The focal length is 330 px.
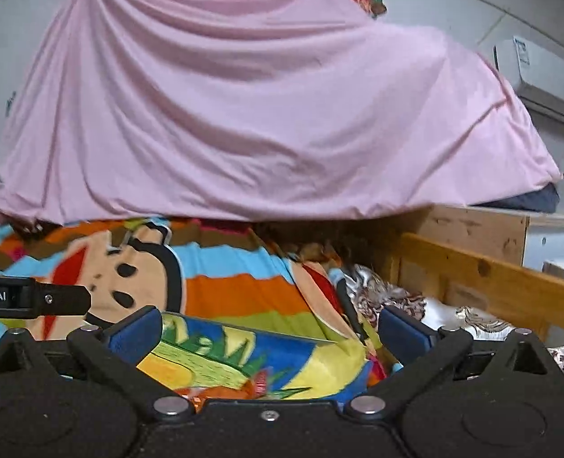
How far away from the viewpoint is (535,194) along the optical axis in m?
0.58

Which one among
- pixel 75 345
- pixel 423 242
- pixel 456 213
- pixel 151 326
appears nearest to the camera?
pixel 75 345

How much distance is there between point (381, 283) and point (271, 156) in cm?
36.1

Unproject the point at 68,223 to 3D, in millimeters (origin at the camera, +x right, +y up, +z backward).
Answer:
(-535, 14, -722)

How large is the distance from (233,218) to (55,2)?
1.15 meters

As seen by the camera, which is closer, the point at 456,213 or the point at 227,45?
the point at 456,213

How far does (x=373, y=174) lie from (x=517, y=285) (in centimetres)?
38.9

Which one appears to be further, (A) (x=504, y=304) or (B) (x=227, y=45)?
(B) (x=227, y=45)

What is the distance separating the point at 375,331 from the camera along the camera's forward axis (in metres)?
0.50

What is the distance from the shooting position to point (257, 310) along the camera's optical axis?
545 mm

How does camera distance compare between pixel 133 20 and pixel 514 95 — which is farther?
pixel 133 20

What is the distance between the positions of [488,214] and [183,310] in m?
0.54

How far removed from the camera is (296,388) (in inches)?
16.03

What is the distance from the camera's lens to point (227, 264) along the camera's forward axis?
62.6 centimetres

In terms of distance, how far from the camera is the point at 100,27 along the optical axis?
807mm

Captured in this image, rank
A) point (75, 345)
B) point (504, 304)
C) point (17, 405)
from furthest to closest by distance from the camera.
point (504, 304) > point (75, 345) > point (17, 405)

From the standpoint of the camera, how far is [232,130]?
0.71 m

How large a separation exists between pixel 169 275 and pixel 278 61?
0.53m

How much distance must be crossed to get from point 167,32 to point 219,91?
264 millimetres

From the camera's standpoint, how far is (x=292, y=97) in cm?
70.0

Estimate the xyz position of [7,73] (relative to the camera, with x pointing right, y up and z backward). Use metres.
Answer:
(-1.057, 0.607, -0.860)

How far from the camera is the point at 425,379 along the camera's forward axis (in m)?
0.06

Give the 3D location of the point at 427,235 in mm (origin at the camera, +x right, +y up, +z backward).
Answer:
(299, -13, -644)
